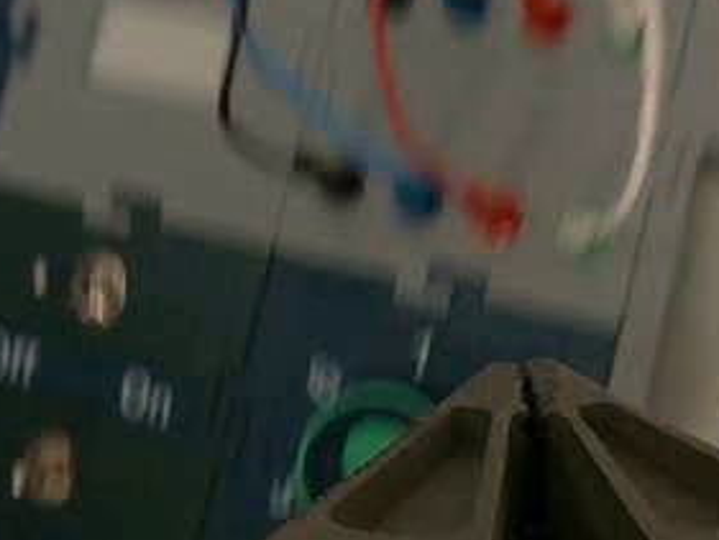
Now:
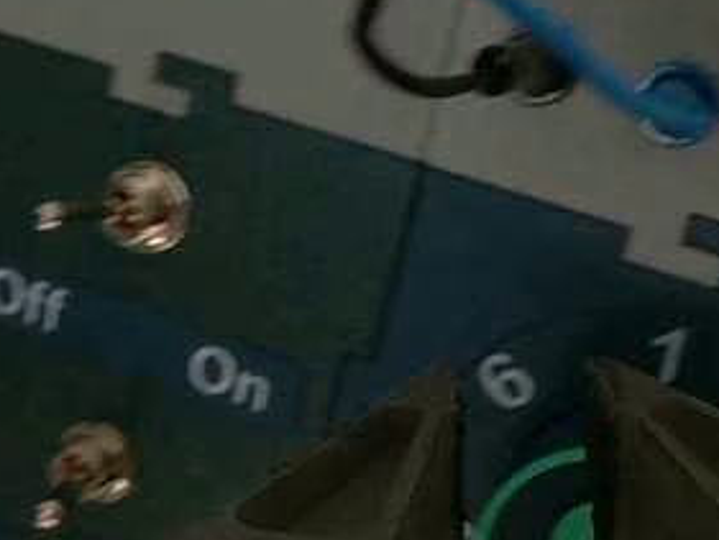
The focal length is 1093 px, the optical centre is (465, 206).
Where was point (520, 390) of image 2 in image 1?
[333, 382]
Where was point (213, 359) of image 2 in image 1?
[136, 386]
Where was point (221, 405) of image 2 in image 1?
[140, 420]
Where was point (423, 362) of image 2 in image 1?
[272, 373]
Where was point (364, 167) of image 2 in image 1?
[238, 252]
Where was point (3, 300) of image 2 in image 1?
out of view
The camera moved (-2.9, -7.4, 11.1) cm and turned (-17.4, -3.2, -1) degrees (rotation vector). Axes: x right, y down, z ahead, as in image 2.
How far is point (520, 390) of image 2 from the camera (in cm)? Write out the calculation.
Same point in image 1: (333, 382)
Lens distortion: small
Without the rotation = (333, 382) rotated by (17.4, 3.2, 1) degrees = (395, 46)
Disparity in y = 46 - 390 = -344 px
Pixels from centre = 46 - 206 = -160 px
Depth = (focal length × move down - pixels from centre × move ahead) / disparity = (1093 × (-7.4) - (-160) × 11.1) / (-344) = (-8088.2 - (-1776)) / (-344) = -6312.2 / (-344) = 18.3 cm
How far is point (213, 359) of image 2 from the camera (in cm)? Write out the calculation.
Same point in image 1: (136, 386)
Lens distortion: small
Without the rotation = (136, 386) rotated by (17.4, 3.2, 1) degrees = (203, 46)
Disparity in y = 46 - 359 = -313 px
Pixels from centre = 46 - 206 = -160 px
Depth = (focal length × move down - pixels from centre × move ahead) / disparity = (1093 × (-7.4) - (-160) × 11.1) / (-313) = (-8088.2 - (-1776)) / (-313) = -6312.2 / (-313) = 20.2 cm
